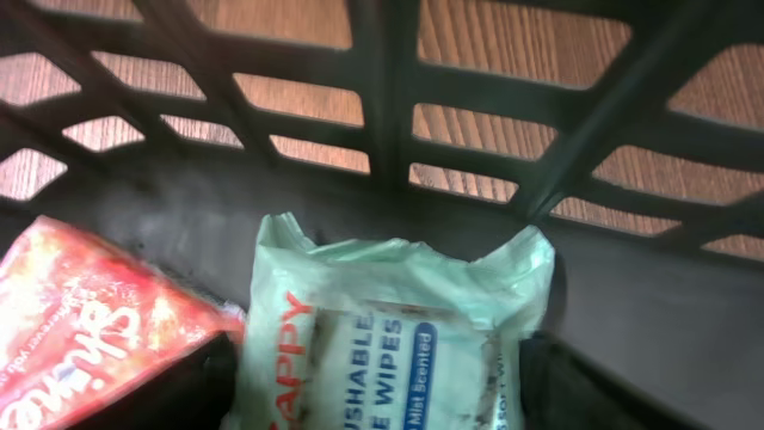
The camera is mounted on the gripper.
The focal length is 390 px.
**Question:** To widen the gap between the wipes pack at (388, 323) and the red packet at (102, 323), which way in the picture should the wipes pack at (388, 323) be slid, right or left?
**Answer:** right

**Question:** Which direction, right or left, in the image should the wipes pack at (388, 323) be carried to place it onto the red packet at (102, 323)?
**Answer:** left

